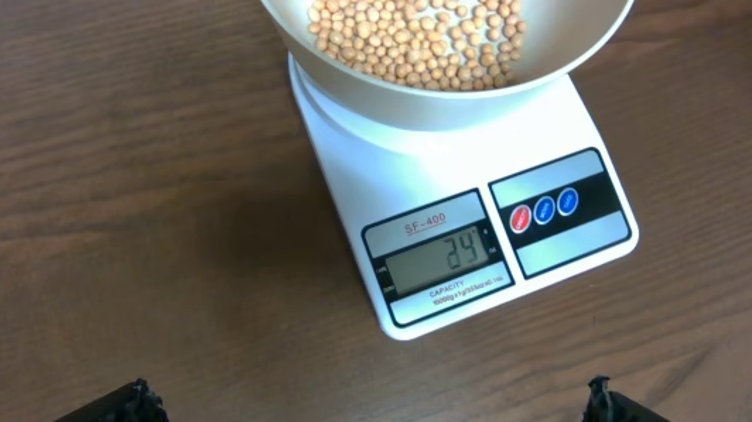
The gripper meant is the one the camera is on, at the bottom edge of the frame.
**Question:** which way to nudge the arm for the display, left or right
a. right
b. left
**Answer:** a.

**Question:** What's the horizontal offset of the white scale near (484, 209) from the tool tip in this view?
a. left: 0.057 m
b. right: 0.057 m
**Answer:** b.

